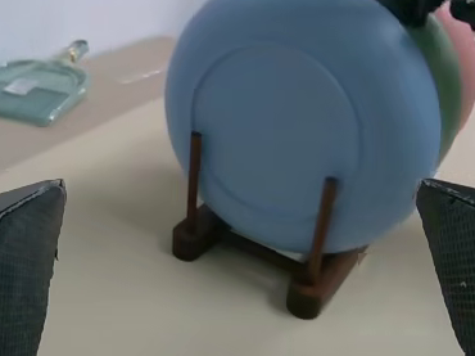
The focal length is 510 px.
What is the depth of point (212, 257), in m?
0.374
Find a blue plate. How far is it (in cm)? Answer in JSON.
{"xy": [303, 85], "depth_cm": 28.9}
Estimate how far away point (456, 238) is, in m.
0.088
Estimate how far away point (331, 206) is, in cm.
30.4
